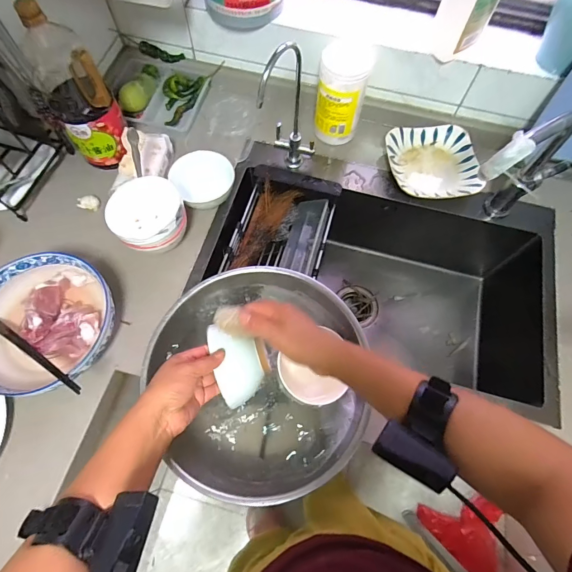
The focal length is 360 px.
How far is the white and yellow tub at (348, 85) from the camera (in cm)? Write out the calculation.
Edge pixels: (354, 39), (325, 143)
Physical span ≈ 22.5 cm
Apparent span = √((354 − 325)² + (143 − 39)²) = 108 px
Depth = focal length × physical span ÷ apparent span = 360 × 22.5 ÷ 108 = 75.0 cm
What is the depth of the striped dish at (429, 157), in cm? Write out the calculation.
Edge pixels: (387, 161), (479, 162)
Physical span ≈ 19.6 cm
Apparent span = √((479 − 387)² + (162 − 161)²) = 92 px
Depth = focal length × physical span ÷ apparent span = 360 × 19.6 ÷ 92 = 76.7 cm
